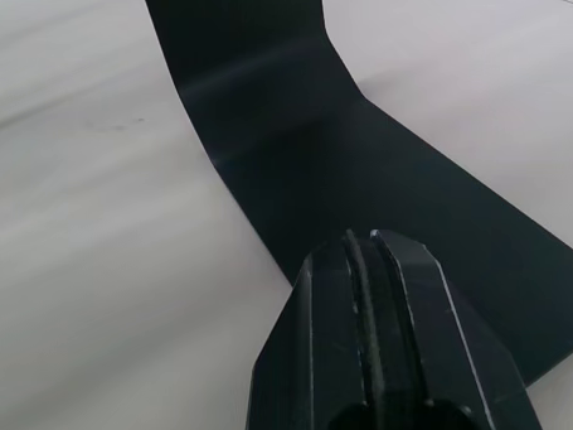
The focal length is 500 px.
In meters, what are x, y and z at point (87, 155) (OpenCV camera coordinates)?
(-0.062, -0.019, 0.156)

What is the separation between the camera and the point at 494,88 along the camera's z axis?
154 mm

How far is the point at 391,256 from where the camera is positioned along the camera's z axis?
7.6cm

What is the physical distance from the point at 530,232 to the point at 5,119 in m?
0.178

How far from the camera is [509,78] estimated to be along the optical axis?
0.515 feet

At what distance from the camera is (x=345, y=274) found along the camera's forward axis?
7.3 cm

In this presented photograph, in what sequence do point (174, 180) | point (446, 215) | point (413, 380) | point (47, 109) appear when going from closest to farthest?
1. point (413, 380)
2. point (446, 215)
3. point (174, 180)
4. point (47, 109)

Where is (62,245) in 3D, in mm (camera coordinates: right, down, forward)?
(-58, 8, 130)

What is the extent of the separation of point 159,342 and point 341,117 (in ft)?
0.275

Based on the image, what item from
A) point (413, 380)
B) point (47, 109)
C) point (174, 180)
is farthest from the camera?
point (47, 109)

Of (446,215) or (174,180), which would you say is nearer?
(446,215)

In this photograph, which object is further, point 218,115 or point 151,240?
point 218,115

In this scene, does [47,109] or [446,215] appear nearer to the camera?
[446,215]

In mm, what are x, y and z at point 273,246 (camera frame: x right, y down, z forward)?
(-3, 7, 117)

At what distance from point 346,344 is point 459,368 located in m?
0.014

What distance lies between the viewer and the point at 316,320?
6.6 centimetres

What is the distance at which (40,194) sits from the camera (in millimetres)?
146

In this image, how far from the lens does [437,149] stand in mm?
137

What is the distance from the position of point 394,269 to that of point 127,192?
92 mm

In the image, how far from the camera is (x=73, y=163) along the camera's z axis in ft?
0.508

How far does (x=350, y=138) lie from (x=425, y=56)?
5.7cm

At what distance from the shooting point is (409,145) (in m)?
0.135

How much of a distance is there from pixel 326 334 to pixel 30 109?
0.166m
